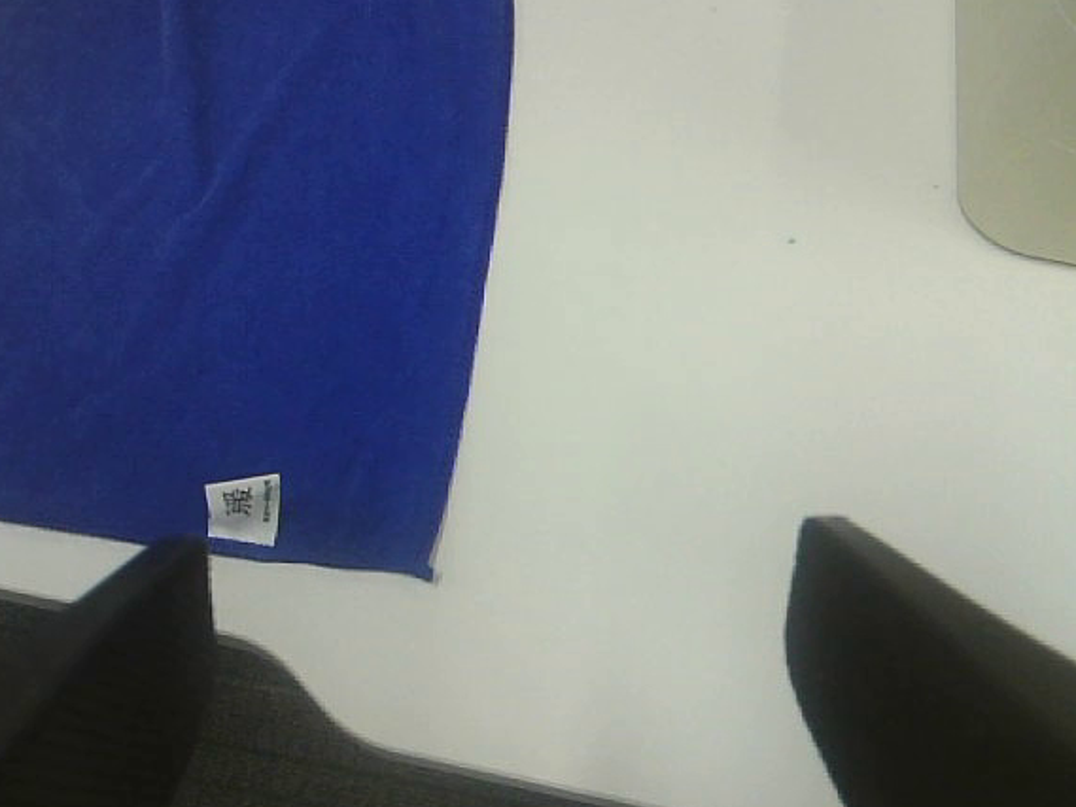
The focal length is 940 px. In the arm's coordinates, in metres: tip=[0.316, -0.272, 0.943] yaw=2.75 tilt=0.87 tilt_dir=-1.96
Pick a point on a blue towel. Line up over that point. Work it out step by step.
Blue towel: pixel (193, 159)
Where the gripper would land: (480, 768)
Error right in the image: about -0.134 m
Error up in the image: about 0.268 m
Image right, in the arm's axes = (cos(yaw), sin(yaw)) = (cos(2.75), sin(2.75)) = (-0.924, 0.382)
Image up, in the arm's axes = (-sin(yaw), cos(yaw)) = (-0.382, -0.924)
Move = error right * image right + error up * image up = -0.134 * (-0.924, 0.382) + 0.268 * (-0.382, -0.924) = (0.021, -0.299) m
New position = tip + move = (0.316, -0.272) + (0.021, -0.299) = (0.337, -0.571) m
Length of the move = sqrt(0.021^2 + (-0.299)^2) = 0.300 m
Lined up before the move (within 0.02 m)? 0.300 >= 0.02, so no
